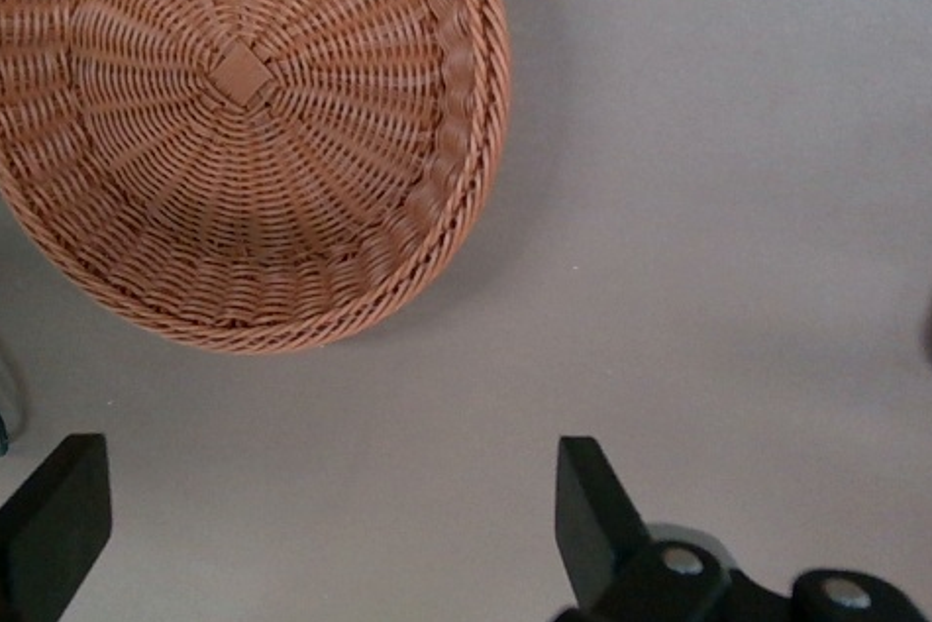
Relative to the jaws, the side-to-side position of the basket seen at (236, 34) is 7.3 cm left.
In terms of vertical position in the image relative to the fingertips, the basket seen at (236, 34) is further up.
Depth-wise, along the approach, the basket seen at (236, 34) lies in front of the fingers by 26.8 cm.
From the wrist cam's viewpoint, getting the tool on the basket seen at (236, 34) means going up.
